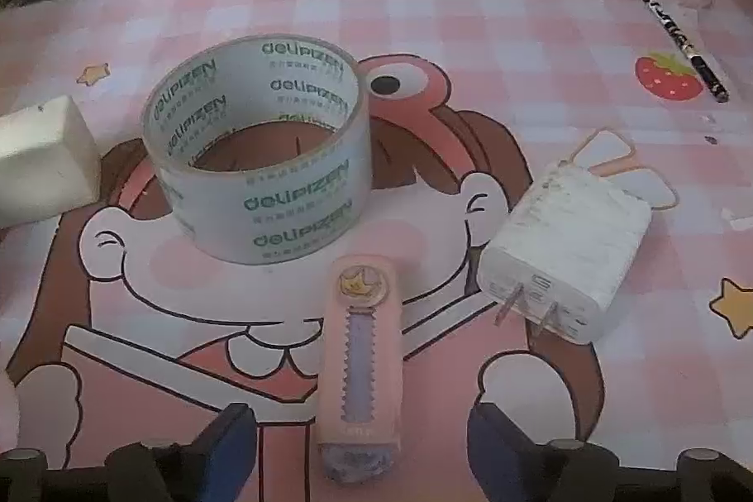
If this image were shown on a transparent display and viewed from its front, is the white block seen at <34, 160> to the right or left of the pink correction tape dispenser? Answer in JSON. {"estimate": "left"}
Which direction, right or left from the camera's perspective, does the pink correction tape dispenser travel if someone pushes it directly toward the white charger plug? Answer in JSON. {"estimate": "right"}
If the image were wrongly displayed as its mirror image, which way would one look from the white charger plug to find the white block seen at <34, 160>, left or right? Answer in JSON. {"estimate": "right"}
